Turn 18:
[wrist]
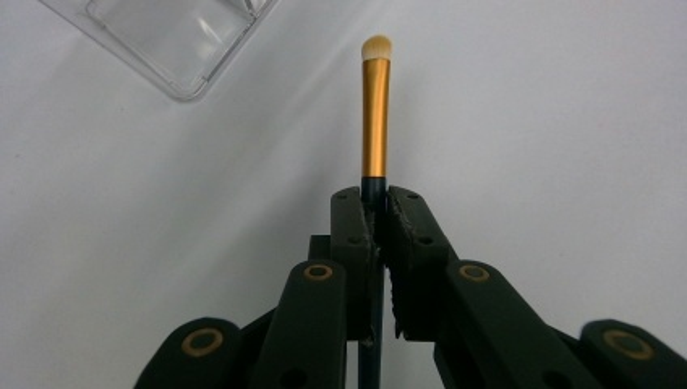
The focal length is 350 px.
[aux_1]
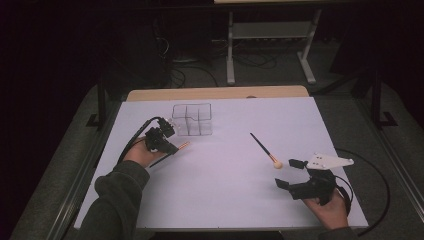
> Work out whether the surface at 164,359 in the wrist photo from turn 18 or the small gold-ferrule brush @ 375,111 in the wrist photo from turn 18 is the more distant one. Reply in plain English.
I'd go with the small gold-ferrule brush @ 375,111 in the wrist photo from turn 18.
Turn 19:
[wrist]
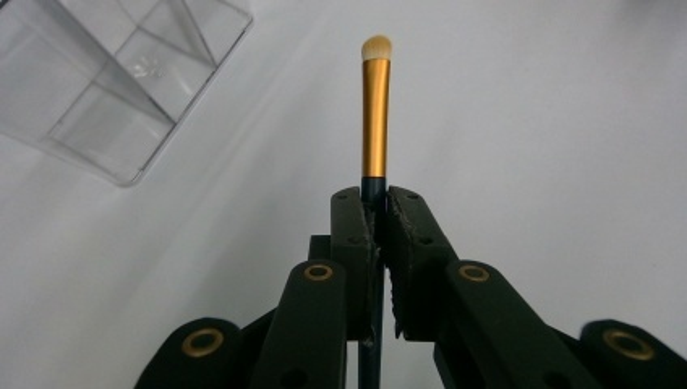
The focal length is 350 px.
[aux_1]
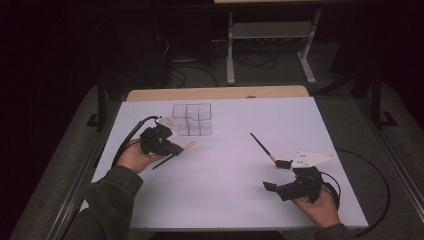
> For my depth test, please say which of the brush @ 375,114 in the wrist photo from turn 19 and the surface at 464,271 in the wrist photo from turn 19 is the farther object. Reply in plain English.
Looks like the brush @ 375,114 in the wrist photo from turn 19.
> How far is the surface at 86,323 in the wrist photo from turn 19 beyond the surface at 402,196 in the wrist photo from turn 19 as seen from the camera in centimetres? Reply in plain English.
8.0 centimeters farther.
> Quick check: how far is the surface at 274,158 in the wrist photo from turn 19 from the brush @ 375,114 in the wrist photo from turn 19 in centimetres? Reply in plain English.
I get 11.6 centimeters.
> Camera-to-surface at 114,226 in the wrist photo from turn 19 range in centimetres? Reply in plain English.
Roughly 18.3 centimeters from the viewpoint.
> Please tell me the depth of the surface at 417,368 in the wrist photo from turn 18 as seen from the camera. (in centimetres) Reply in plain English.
It's roughly 13.1 centimeters from the lens.
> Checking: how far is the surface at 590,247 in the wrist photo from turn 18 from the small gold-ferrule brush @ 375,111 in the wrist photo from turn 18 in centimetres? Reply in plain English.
About 10.8 centimeters apart.
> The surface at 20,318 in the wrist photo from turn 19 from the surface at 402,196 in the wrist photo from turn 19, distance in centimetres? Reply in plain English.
About 20.0 centimeters apart.
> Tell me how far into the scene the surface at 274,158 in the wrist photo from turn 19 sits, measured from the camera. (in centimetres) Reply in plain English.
Its depth is about 19.5 centimeters.
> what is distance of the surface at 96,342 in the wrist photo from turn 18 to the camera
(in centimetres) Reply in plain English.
It's roughly 13.0 centimeters from the lens.
